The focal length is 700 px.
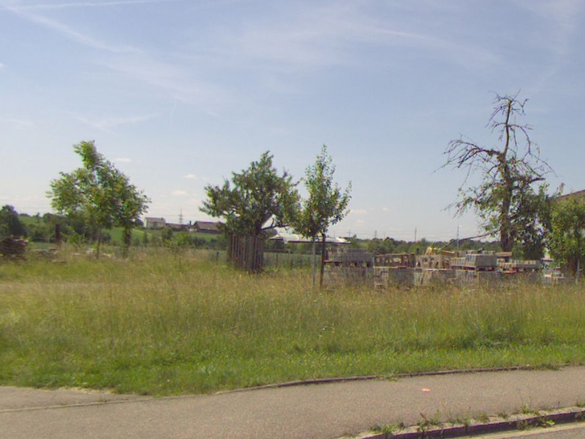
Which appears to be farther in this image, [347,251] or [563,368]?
[347,251]

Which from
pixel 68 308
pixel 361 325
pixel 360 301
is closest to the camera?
pixel 361 325

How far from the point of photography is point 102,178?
32.9 m

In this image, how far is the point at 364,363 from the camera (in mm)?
7970

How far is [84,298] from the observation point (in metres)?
12.0

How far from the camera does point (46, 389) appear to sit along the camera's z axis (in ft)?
24.0

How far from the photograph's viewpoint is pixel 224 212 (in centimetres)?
2884

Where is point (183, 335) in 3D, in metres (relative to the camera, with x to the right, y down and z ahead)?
(-1.37, 1.43, 9.04)

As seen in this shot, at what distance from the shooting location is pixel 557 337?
415 inches

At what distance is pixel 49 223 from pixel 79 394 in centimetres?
2473

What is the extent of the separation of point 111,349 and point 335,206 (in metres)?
9.47

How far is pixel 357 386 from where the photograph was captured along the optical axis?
23.3ft

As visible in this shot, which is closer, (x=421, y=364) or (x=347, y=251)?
(x=421, y=364)

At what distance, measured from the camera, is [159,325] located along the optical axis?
1037cm

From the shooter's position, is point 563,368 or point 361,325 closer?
point 563,368

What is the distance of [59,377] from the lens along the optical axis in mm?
7504

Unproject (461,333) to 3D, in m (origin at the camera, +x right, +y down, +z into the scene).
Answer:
(2.48, 1.60, 9.92)

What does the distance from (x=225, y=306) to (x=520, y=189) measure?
1714cm

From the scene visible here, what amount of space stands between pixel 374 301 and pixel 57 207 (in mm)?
26531

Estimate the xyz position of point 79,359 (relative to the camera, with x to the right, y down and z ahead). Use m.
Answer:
(-2.40, 1.54, 8.21)

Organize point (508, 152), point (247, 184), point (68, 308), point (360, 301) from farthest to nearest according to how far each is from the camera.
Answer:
point (247, 184), point (508, 152), point (68, 308), point (360, 301)

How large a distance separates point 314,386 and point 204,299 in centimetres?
443

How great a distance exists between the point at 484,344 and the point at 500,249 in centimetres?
1264
